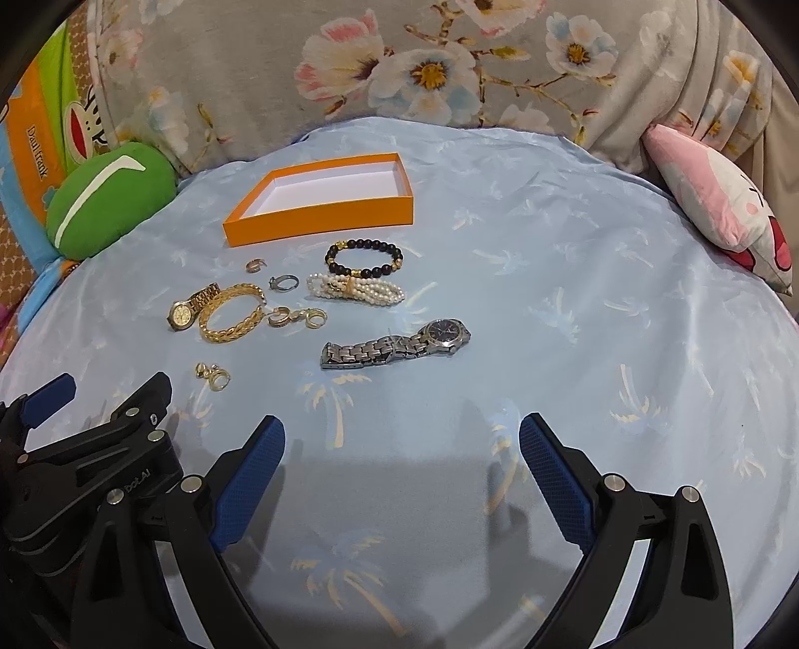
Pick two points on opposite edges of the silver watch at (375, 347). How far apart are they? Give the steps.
Physical size ≈ 8.9 cm
Edge pixels: (320, 356), (469, 332)
Apparent size = √((469 - 320)² + (356 - 332)²) = 151 px
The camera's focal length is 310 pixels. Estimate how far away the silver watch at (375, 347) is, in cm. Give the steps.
Depth = focal length · physical size / apparent size = 310 · 8.9 / 151 = 18.3 cm
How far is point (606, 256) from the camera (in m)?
0.260
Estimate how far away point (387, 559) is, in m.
0.102
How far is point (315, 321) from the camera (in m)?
0.206
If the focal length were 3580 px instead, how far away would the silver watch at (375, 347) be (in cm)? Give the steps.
Depth = focal length · physical size / apparent size = 3580 · 8.9 / 151 = 211.0 cm
